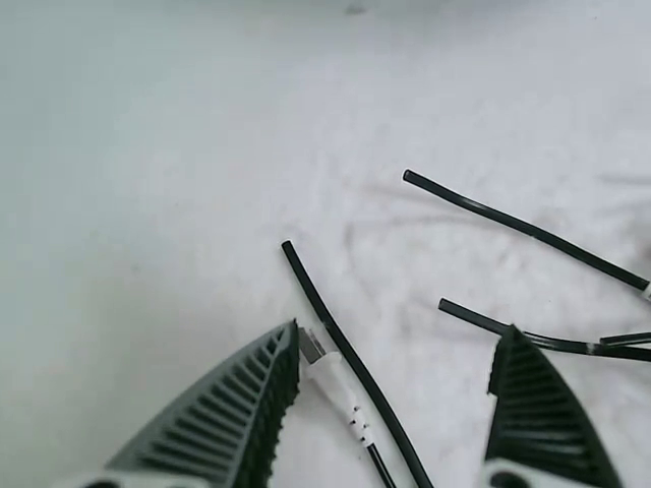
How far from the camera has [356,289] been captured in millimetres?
220

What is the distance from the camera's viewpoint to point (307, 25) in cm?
32.8

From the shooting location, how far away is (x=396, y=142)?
265 mm

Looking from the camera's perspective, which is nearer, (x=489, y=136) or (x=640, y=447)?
(x=640, y=447)

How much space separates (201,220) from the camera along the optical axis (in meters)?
0.249

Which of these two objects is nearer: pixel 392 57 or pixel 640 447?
pixel 640 447

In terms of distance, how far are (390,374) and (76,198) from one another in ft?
0.657

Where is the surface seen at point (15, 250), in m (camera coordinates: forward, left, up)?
(0.249, 0.168, -0.003)

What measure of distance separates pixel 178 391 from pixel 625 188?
0.785ft

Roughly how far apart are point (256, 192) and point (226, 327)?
7.9 cm

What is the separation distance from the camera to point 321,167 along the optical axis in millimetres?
261

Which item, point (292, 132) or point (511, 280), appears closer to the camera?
point (511, 280)

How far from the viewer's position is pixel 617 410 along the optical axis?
0.184 meters

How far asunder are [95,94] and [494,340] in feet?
0.952

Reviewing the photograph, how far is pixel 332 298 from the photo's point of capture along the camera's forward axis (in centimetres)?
21.9

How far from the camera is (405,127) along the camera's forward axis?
0.887ft

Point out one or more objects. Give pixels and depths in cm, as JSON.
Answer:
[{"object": "loose white plug", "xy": [336, 381], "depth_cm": 18.2}]

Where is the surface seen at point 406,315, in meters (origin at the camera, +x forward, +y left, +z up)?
(0.211, -0.037, -0.032)
